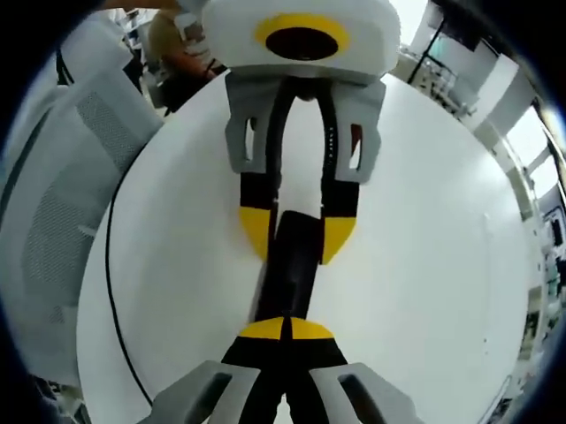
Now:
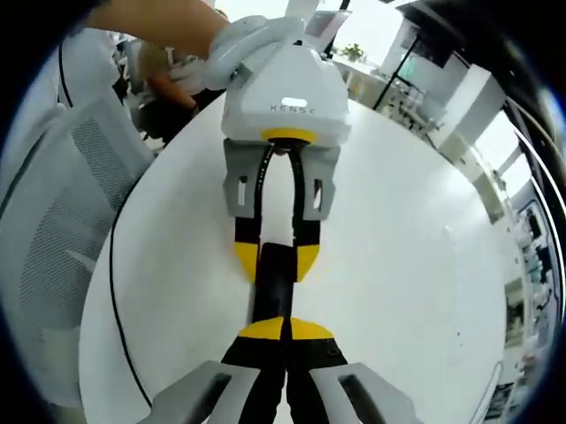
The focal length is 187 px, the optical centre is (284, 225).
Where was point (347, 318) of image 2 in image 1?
[376, 318]
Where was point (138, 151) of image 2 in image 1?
[145, 120]
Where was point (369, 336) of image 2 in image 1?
[397, 341]
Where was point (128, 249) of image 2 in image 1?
[128, 226]
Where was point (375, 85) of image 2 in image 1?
[405, 63]
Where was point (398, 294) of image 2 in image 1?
[434, 292]
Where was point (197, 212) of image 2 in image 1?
[205, 181]
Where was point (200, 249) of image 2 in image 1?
[205, 225]
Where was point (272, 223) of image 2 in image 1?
[296, 195]
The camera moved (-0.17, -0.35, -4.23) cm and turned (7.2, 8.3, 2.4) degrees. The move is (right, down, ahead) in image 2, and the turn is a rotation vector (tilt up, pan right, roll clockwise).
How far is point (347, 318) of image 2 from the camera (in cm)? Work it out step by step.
In image 1: (376, 318)
Lens distortion: too large to triangulate
Depth by eye ~ 18.9 cm
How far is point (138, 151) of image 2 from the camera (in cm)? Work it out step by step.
In image 1: (145, 120)
Lens distortion: too large to triangulate
Depth by eye ~ 20.6 cm
